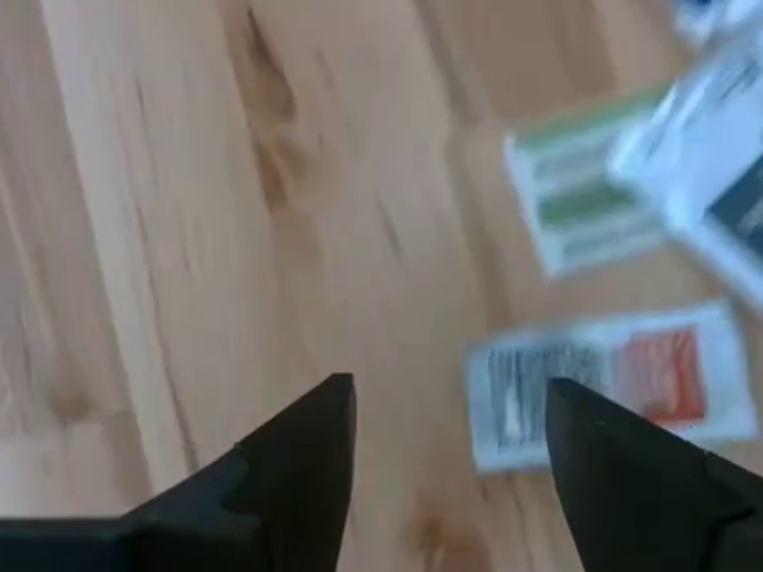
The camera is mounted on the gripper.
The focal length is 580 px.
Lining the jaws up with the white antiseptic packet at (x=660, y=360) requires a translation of 4.6 cm right and 0.1 cm up.
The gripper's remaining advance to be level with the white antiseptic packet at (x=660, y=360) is 2.1 cm.
